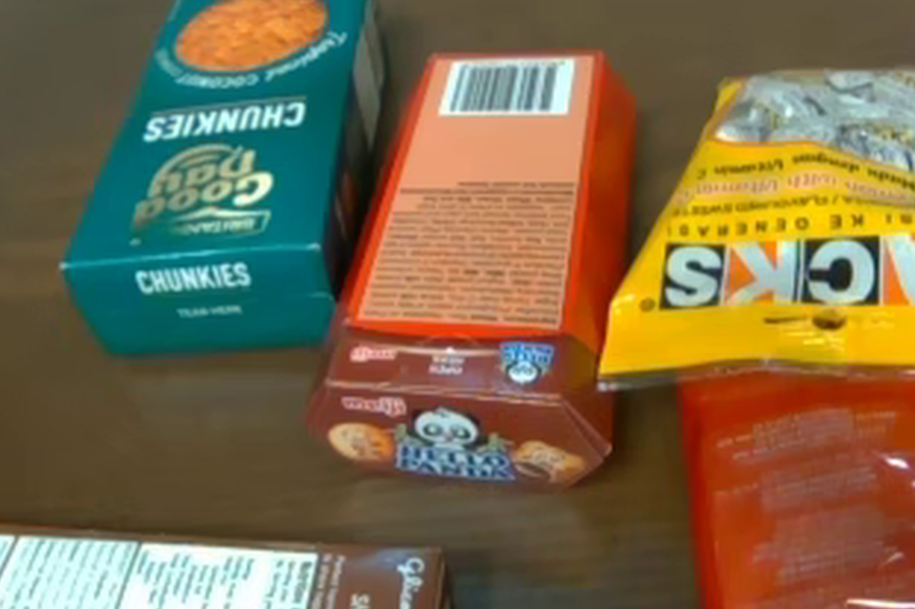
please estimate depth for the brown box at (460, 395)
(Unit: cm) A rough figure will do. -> 23cm.
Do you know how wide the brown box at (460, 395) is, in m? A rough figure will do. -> 0.07m.
